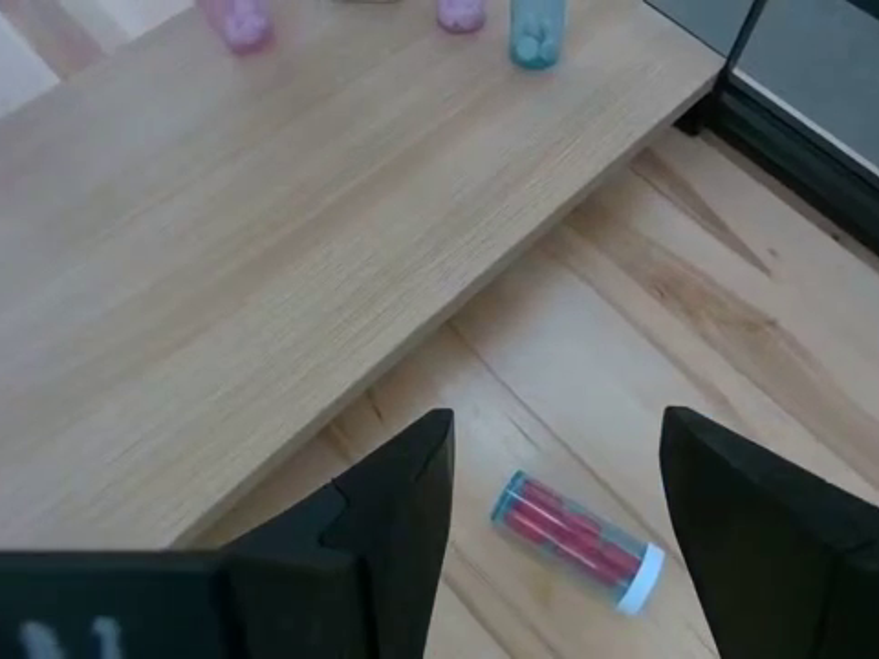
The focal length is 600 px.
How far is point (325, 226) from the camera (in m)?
0.23
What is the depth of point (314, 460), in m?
0.24
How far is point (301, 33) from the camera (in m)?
0.27
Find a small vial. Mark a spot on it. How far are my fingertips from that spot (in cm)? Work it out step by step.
Where the fingertips would meet: pixel (563, 433), depth: about 10.9 cm
Small vial: pixel (539, 515), depth: about 22.7 cm
Forward = object depth - fingertip depth = 22.7 - 10.9 = 11.8 cm
Right of the fingertips: about 0.2 cm
Down from the fingertips: about 5.1 cm
Distance = sqrt(forward^2 + right^2 + down^2) = sqrt(11.8^2 + 0.2^2 + 5.1^2) = 12.9 cm
